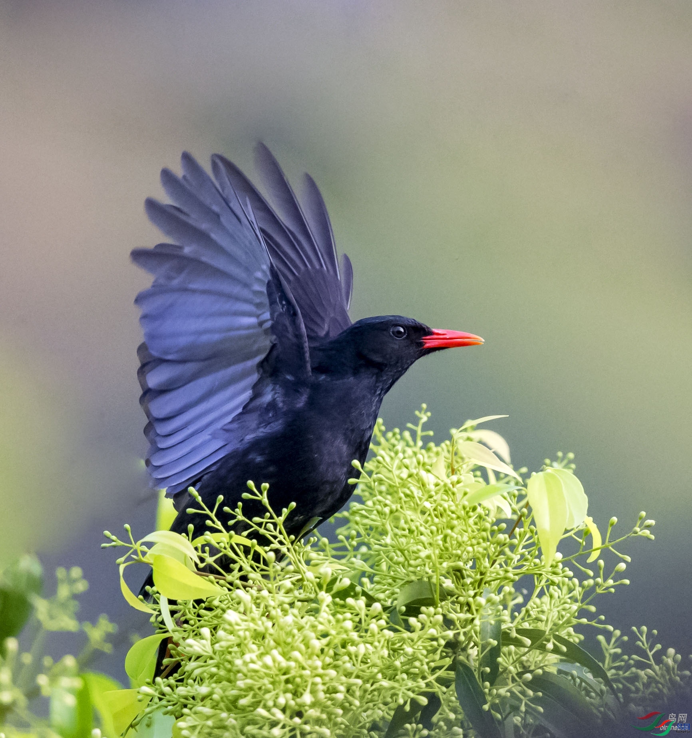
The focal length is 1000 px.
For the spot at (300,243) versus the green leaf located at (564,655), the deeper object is the spot at (300,243).
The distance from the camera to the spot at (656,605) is 0.56 m.
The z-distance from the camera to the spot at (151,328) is 0.48 m.
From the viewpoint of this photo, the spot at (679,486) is 0.58 m away.
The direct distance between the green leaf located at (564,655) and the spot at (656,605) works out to 0.20 m.
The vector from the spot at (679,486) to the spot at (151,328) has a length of 0.32 m.
